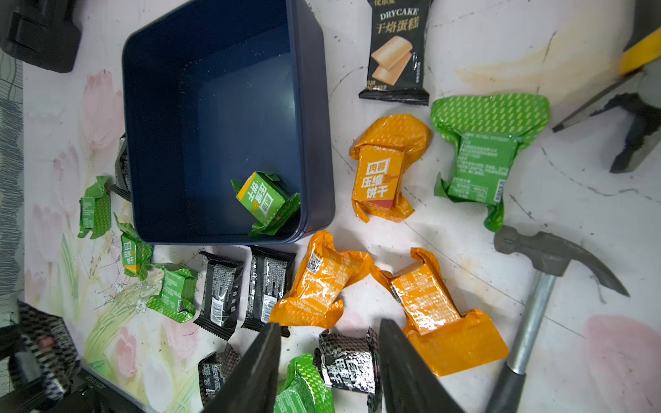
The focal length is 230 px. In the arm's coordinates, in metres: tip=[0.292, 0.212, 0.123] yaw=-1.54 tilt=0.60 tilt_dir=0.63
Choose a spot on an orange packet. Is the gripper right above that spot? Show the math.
Orange packet: pixel (329, 270)
Where the gripper would land: (371, 275)
Gap right in the image ≈ -0.031 m
Gap up in the image ≈ 0.003 m
Image right, in the arm's axes = (cos(yaw), sin(yaw)) = (cos(-1.54), sin(-1.54)) = (0.031, -1.000)
Image up, in the arm's axes = (-sin(yaw), cos(yaw)) = (1.000, 0.031)
Move = gap right · image right + gap up · image up = -0.031 · (0.031, -1.000) + 0.003 · (1.000, 0.031) = (0.002, 0.031) m
New position = tip + move = (0.292, 0.212) + (0.002, 0.031) = (0.294, 0.243) m
Length of the move = √(0.002² + 0.031²) = 0.031 m
Lined up (within 0.02 m)? 0.031 ≥ 0.02, so no
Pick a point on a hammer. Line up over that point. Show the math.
Hammer: pixel (549, 250)
Where the gripper would land: (371, 275)
Gap right in the image ≈ 0.110 m
Gap up in the image ≈ 0.025 m
Image right, in the arm's axes = (cos(yaw), sin(yaw)) = (cos(-1.54), sin(-1.54)) = (0.031, -1.000)
Image up, in the arm's axes = (-sin(yaw), cos(yaw)) = (1.000, 0.031)
Move = gap right · image right + gap up · image up = 0.110 · (0.031, -1.000) + 0.025 · (1.000, 0.031) = (0.028, -0.109) m
New position = tip + move = (0.292, 0.212) + (0.028, -0.109) = (0.320, 0.103) m
Length of the move = √(0.028² + (-0.109)²) = 0.113 m
Lined up to begin with (within 0.02 m)? 0.113 ≥ 0.02, so no
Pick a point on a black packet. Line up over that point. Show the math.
Black packet: pixel (398, 16)
Where the gripper would land: (371, 275)
Gap right in the image ≈ 0.021 m
Gap up in the image ≈ 0.181 m
Image right, in the arm's axes = (cos(yaw), sin(yaw)) = (cos(-1.54), sin(-1.54)) = (0.031, -1.000)
Image up, in the arm's axes = (-sin(yaw), cos(yaw)) = (1.000, 0.031)
Move = gap right · image right + gap up · image up = 0.021 · (0.031, -1.000) + 0.181 · (1.000, 0.031) = (0.182, -0.015) m
New position = tip + move = (0.292, 0.212) + (0.182, -0.015) = (0.474, 0.197) m
Length of the move = √(0.182² + (-0.015)²) = 0.183 m
Lined up to begin with (within 0.02 m)? 0.183 ≥ 0.02, so no
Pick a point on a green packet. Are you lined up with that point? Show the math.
Green packet: pixel (490, 126)
Where the gripper would land: (371, 275)
Gap right in the image ≈ 0.080 m
Gap up in the image ≈ 0.102 m
Image right, in the arm's axes = (cos(yaw), sin(yaw)) = (cos(-1.54), sin(-1.54)) = (0.031, -1.000)
Image up, in the arm's axes = (-sin(yaw), cos(yaw)) = (1.000, 0.031)
Move = gap right · image right + gap up · image up = 0.080 · (0.031, -1.000) + 0.102 · (1.000, 0.031) = (0.104, -0.077) m
New position = tip + move = (0.292, 0.212) + (0.104, -0.077) = (0.396, 0.135) m
Length of the move = √(0.104² + (-0.077)²) = 0.129 m
Lined up (within 0.02 m)? 0.129 ≥ 0.02, so no
